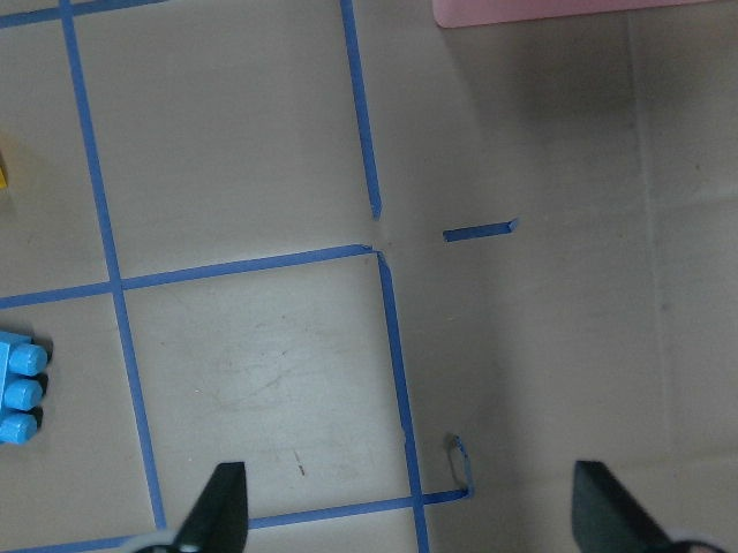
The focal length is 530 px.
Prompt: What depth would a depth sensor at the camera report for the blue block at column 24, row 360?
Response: about 45.6 cm

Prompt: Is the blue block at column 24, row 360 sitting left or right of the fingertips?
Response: left

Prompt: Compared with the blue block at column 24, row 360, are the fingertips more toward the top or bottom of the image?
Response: bottom

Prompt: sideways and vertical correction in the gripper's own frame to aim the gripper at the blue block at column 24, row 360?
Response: left: 31.2 cm, down: 4.6 cm

